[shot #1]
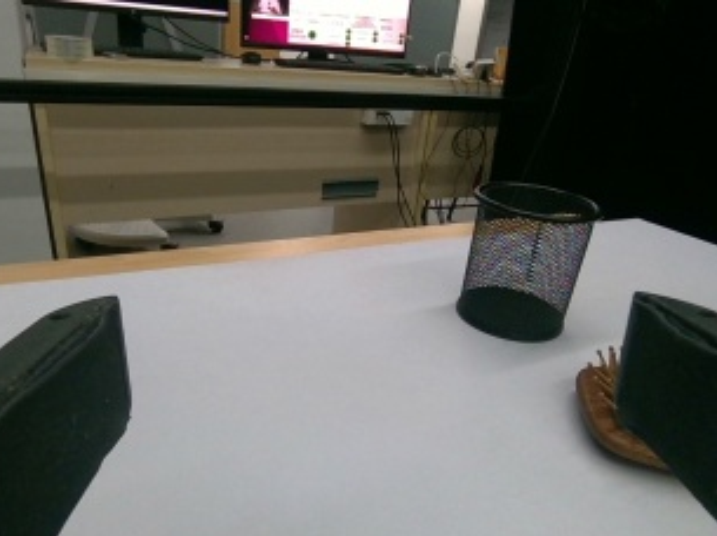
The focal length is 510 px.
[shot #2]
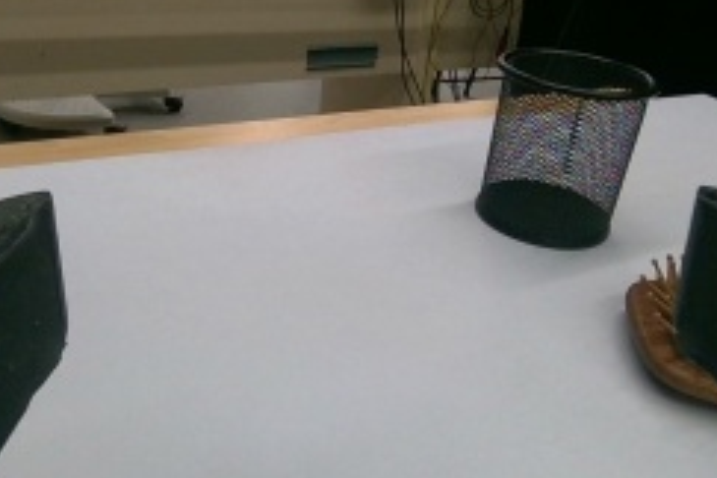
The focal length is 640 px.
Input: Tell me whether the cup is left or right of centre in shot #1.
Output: Right
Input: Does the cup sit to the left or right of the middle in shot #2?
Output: Right
